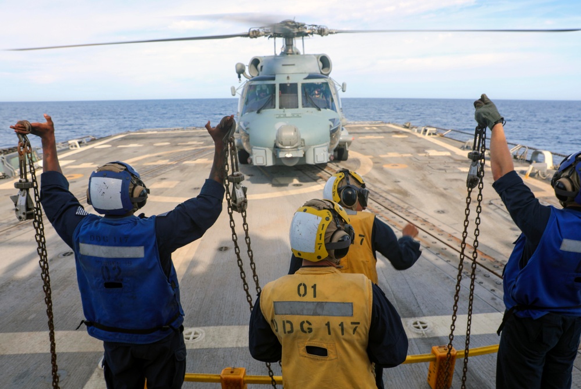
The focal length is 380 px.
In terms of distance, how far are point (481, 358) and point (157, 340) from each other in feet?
11.1

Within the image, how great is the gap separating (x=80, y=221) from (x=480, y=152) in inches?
123

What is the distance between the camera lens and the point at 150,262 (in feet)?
8.56

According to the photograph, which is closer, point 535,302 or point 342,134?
point 535,302

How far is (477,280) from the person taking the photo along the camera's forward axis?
5648 mm

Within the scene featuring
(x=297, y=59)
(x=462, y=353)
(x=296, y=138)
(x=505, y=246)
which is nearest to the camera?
(x=462, y=353)

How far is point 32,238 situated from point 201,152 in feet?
33.1

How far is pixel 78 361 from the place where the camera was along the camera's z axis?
4152 millimetres

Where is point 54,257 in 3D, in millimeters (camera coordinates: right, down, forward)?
(-4297, 1142, 6836)

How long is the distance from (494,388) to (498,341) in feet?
2.89

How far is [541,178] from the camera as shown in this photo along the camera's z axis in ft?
36.1

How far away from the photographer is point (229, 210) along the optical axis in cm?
303

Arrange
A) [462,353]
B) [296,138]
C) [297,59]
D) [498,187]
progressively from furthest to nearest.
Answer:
[297,59] → [296,138] → [462,353] → [498,187]

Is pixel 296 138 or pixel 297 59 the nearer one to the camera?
pixel 296 138

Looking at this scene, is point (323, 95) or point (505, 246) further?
point (323, 95)

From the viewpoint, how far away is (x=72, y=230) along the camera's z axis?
109 inches

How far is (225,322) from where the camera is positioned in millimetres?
4797

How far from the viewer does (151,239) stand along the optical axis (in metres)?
2.60

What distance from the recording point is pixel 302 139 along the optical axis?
404 inches

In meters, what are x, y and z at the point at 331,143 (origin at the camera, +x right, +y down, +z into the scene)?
(1.21, -1.50, 11.12)

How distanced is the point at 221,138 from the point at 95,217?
1.08 m

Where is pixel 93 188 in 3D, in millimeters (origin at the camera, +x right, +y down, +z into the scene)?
(-1369, -40, 2615)

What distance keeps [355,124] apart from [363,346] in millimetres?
26216
